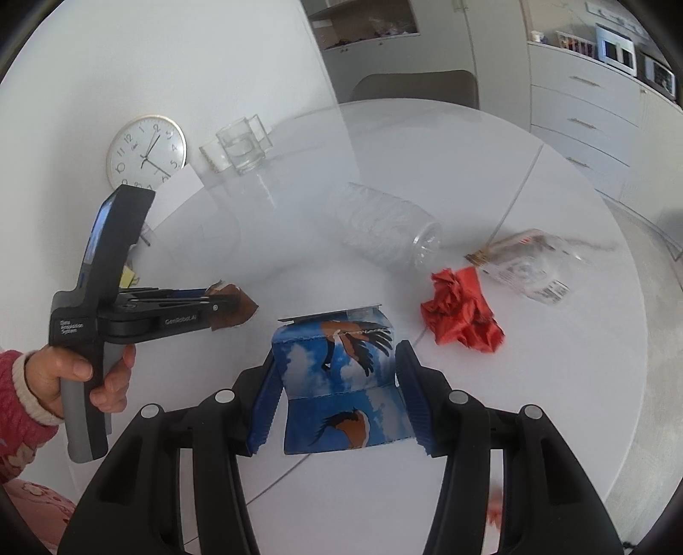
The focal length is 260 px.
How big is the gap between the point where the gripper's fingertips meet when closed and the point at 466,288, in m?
0.115

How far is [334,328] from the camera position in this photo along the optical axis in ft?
0.352

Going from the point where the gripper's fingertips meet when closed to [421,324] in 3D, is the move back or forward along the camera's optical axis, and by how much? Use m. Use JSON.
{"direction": "forward", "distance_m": 0.091}

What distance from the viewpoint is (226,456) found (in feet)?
0.166

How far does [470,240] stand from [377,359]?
213 mm

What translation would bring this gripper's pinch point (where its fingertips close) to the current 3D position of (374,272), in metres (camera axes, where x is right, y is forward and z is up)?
(0.034, 0.141, 0.047)

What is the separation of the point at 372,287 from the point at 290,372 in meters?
0.168

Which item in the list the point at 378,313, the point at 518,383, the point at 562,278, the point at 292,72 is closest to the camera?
the point at 378,313

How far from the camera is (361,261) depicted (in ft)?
0.930

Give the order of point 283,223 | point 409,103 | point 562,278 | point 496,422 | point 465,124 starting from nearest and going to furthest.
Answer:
1. point 496,422
2. point 562,278
3. point 283,223
4. point 465,124
5. point 409,103

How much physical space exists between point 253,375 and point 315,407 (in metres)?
0.030

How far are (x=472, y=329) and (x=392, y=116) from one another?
0.578m

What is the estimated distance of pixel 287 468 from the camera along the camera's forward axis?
0.564 feet

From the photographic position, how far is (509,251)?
0.675 feet

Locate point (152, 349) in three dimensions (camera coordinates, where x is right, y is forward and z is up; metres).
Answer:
(-0.269, 0.299, -0.097)

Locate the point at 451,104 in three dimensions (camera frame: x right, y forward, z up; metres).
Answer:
(0.295, 0.537, 0.472)

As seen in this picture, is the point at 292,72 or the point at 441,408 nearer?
the point at 441,408

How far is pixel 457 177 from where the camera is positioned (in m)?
0.332

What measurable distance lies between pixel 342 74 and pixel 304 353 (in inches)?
108.55

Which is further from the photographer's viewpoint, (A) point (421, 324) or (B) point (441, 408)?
(A) point (421, 324)

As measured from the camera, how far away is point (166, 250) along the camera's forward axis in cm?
46.3

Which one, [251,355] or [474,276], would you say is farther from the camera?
[251,355]

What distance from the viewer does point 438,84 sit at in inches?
22.01

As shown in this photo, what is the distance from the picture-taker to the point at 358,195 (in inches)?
10.46

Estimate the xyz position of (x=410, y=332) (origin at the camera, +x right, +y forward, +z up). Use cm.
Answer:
(6.0, 21.8, -4.4)

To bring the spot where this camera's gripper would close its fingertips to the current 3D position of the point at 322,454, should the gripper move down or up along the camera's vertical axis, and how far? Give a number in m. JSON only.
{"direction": "down", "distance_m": 0.099}
